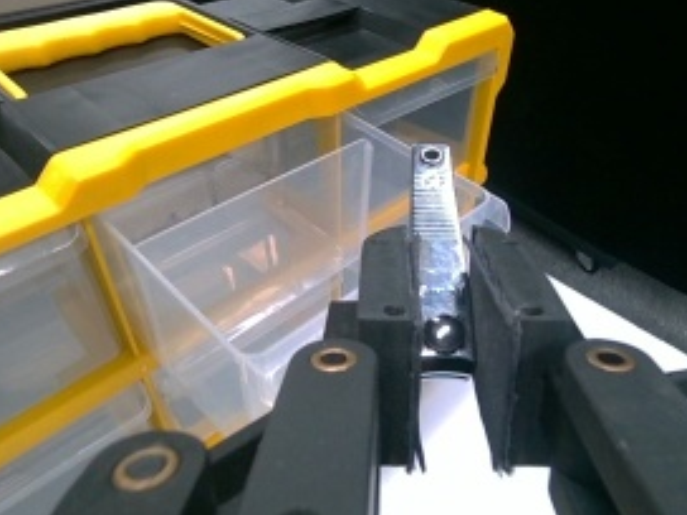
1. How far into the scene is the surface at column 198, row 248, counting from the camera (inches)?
Looks like 8.6 in.
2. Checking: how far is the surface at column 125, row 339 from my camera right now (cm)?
Looks like 24.3 cm.
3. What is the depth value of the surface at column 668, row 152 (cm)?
The camera is 118.1 cm from the surface at column 668, row 152.
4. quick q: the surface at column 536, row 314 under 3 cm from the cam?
No.
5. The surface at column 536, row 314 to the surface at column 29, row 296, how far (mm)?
I get 190 mm.
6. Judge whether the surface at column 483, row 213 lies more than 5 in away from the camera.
Yes.
